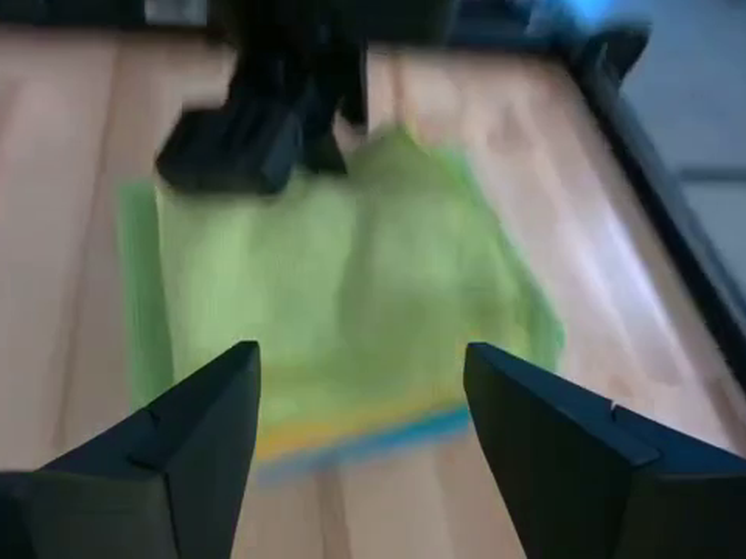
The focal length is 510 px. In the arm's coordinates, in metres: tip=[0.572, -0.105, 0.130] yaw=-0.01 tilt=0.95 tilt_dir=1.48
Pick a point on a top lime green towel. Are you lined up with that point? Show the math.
Top lime green towel: at (359, 270)
Spot straight below the gripper: (315, 491)
Error right in the image ≈ 0.012 m
Error up in the image ≈ 0.083 m
Image right, in the arm's axes = (cos(yaw), sin(yaw)) = (cos(-0.01), sin(-0.01)) = (1.000, -0.010)
Image up, in the arm's axes = (-sin(yaw), cos(yaw)) = (0.010, 1.000)
Move = error right · image right + error up · image up = 0.012 · (1.000, -0.010) + 0.083 · (0.010, 1.000) = (0.013, 0.083) m
Target = tip + move = (0.572, -0.105) + (0.013, 0.083) = (0.585, -0.022) m
Length of the move = √(0.013² + 0.083²) = 0.084 m
Lined up (within 0.02 m)? 0.084 ≥ 0.02, so no
